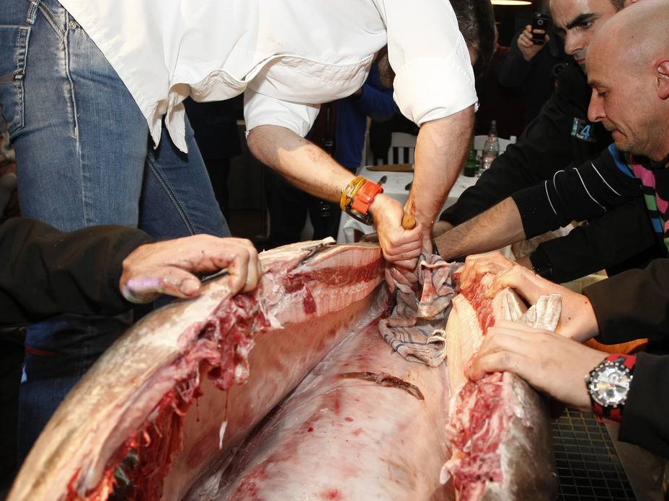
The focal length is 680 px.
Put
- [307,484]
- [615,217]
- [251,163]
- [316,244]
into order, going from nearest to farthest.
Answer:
[307,484]
[316,244]
[615,217]
[251,163]

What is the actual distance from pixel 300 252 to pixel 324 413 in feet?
1.16

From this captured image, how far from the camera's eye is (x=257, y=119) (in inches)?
93.8

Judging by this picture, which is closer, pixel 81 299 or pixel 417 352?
pixel 81 299

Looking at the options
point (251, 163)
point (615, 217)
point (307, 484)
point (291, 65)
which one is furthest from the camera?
point (251, 163)

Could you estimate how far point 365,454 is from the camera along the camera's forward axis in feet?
4.44

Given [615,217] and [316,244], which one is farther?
[615,217]

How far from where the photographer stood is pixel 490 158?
4.56 m

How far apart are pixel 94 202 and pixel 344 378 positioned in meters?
0.73

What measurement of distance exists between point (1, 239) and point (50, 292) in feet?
0.50

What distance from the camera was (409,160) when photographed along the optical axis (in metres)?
6.35

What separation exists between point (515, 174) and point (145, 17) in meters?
1.99

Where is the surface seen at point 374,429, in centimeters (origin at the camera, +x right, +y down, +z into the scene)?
(8, 38, 143)

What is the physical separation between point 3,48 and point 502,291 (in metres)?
1.33

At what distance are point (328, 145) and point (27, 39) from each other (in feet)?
11.6

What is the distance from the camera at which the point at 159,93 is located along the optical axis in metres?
1.82

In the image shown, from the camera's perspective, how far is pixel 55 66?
168 centimetres

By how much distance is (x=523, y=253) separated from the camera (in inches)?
131

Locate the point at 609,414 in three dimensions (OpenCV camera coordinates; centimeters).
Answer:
(49, 29, 117)

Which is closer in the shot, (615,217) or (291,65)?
(291,65)

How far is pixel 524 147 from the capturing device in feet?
10.6

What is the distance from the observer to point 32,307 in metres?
1.38

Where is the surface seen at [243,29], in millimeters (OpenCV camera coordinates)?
(-251, -617, 1955)
